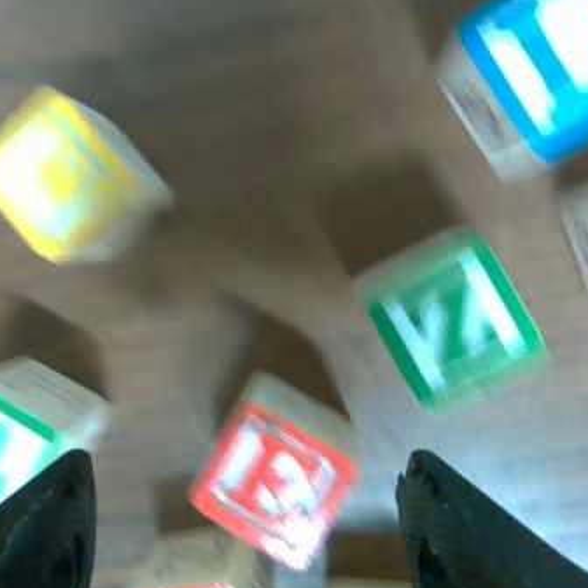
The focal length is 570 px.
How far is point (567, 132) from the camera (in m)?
0.117
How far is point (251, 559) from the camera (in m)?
0.155
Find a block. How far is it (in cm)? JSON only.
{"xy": [30, 415], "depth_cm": 14.0}
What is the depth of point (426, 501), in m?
0.082
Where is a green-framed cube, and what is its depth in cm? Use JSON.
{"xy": [450, 315], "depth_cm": 12.3}
